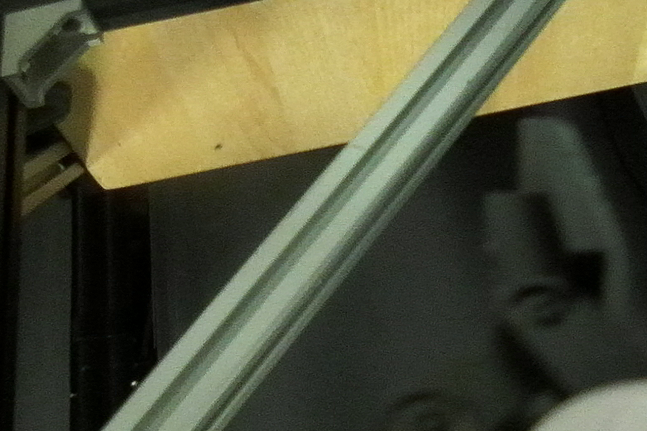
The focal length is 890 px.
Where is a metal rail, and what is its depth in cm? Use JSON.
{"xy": [321, 226], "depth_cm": 26.1}
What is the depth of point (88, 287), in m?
0.747
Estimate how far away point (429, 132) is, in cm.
27.3
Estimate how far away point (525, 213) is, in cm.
12.7
